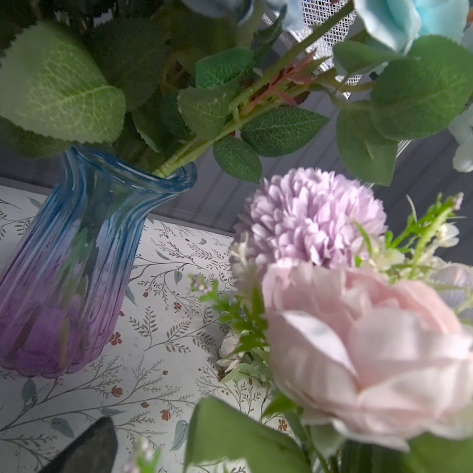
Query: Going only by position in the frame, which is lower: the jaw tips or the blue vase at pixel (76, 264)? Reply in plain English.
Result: The jaw tips are lower in the frame.
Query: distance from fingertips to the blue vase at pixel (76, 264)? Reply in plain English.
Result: From the fingertips, the distance to the blue vase at pixel (76, 264) comes to 20.1 centimeters.
